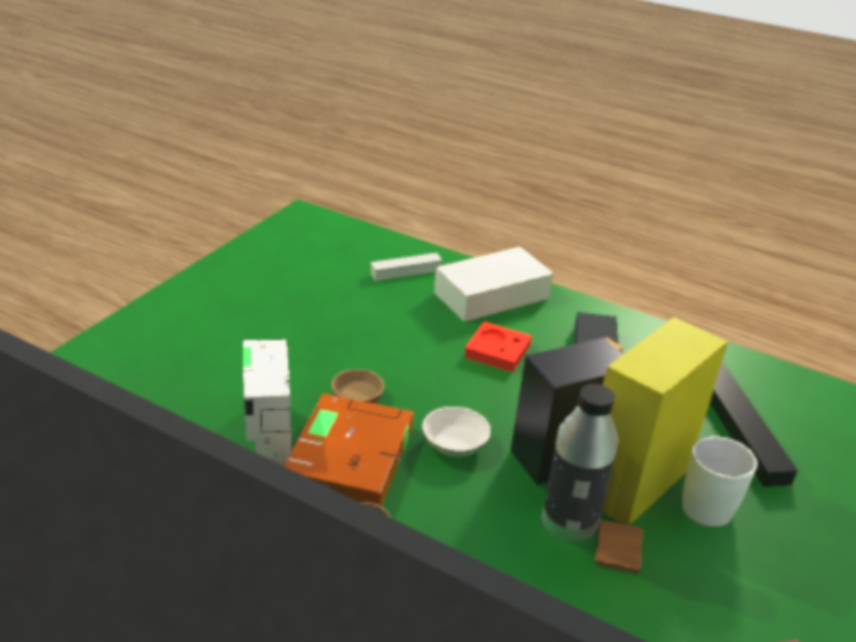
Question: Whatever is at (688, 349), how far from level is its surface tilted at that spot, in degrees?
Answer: 0°

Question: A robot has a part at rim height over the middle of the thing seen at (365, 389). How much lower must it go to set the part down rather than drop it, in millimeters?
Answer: 13 millimetres

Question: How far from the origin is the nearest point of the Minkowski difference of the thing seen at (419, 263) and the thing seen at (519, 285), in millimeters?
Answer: 46 millimetres

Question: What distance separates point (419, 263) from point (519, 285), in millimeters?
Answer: 146 millimetres

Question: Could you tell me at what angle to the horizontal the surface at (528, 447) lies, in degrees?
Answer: 90°

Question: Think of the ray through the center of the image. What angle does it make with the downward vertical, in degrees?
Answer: 57°

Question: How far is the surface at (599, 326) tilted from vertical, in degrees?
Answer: 90°

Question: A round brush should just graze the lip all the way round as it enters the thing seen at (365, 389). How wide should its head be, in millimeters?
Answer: 54 millimetres

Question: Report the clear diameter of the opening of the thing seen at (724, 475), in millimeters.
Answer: 55 millimetres

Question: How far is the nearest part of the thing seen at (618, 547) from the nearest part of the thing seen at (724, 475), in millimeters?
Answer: 56 millimetres

